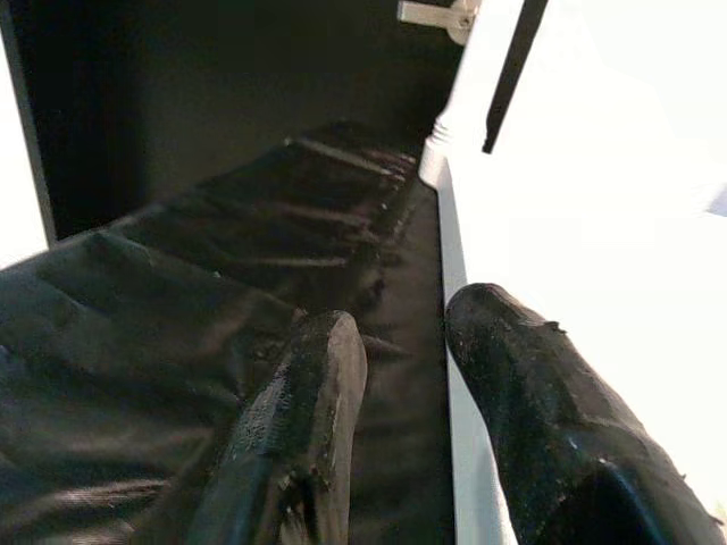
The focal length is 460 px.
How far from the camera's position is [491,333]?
0.082m

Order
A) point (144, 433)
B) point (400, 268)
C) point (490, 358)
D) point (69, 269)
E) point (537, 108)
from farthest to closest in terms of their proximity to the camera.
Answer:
point (537, 108), point (400, 268), point (69, 269), point (144, 433), point (490, 358)

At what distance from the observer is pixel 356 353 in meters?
0.093

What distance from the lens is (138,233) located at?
0.815 ft

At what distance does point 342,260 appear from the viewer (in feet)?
0.922

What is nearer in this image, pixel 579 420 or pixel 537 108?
pixel 579 420

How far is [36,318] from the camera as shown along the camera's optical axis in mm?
182

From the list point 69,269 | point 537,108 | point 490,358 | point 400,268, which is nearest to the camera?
point 490,358

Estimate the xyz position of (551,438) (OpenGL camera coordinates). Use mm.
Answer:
(24, -22, -60)

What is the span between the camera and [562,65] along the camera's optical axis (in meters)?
0.469

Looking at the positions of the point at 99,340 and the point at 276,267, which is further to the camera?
the point at 276,267

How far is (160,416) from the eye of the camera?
0.521 ft

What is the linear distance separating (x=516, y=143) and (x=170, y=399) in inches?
18.36

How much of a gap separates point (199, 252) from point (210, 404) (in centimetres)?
10.7

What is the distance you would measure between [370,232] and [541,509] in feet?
0.881

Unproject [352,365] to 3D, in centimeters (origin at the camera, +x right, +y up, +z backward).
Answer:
(-0.3, -1.7, -8.6)

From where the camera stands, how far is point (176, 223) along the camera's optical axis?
265 mm

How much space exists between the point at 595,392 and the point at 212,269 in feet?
0.694

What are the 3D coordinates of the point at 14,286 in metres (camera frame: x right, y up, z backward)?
(-0.153, -0.006, -0.194)

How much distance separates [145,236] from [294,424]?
0.220 m

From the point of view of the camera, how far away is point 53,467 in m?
0.135
